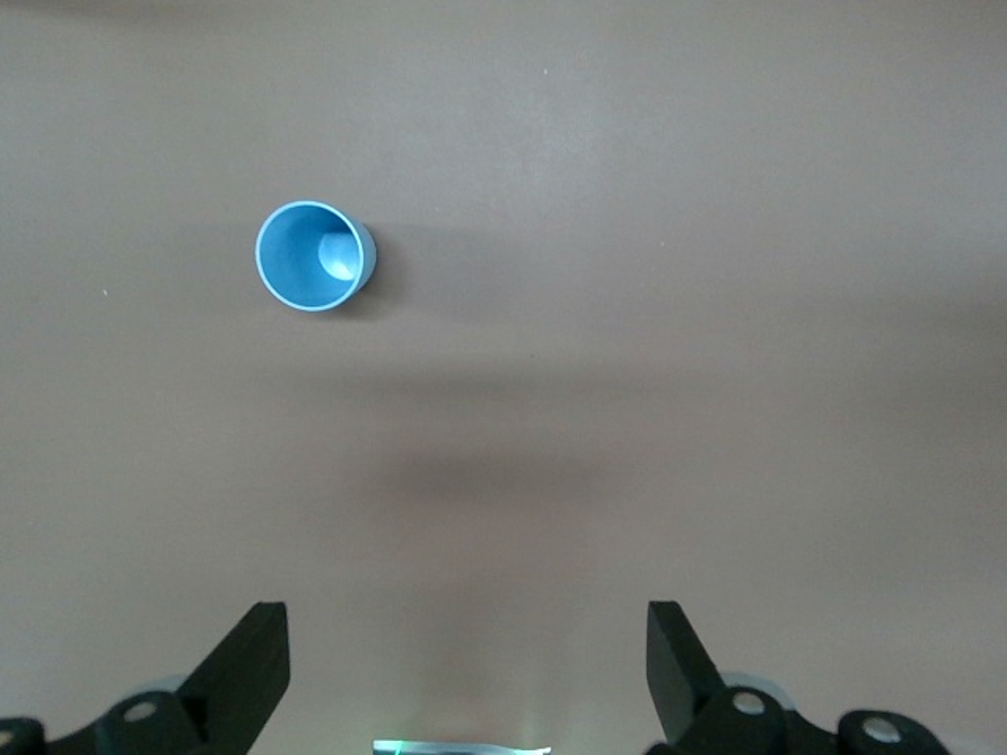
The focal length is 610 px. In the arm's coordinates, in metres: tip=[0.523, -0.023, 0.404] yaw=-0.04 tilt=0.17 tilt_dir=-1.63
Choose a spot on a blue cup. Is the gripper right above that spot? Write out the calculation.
Blue cup: pixel (317, 255)
Going straight down, the gripper lands at: (498, 336)
Offset right in the picture ≈ -0.159 m
Offset up in the picture ≈ 0.078 m
Picture right, in the arm's axes = (cos(yaw), sin(yaw)) = (cos(-0.04), sin(-0.04)) = (0.999, -0.040)
Picture up, in the arm's axes = (-sin(yaw), cos(yaw)) = (0.040, 0.999)
Move = offset right · picture right + offset up · picture up = -0.159 · (0.999, -0.040) + 0.078 · (0.040, 0.999) = (-0.156, 0.084) m
Goal = tip + move = (0.523, -0.023) + (-0.156, 0.084) = (0.367, 0.061) m
Length of the move = √((-0.156)² + 0.084²) = 0.177 m
Lined up (within 0.02 m)? 0.177 ≥ 0.02, so no
